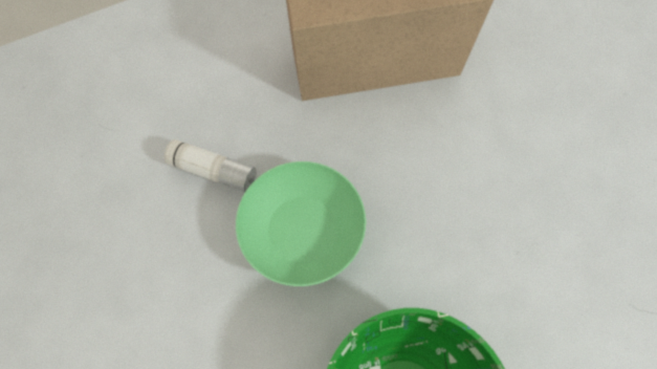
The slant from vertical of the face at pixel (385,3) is 90°.
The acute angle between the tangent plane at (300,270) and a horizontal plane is 39°.
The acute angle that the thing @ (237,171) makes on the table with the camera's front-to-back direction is 67°.
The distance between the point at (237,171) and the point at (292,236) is 6.5 cm.
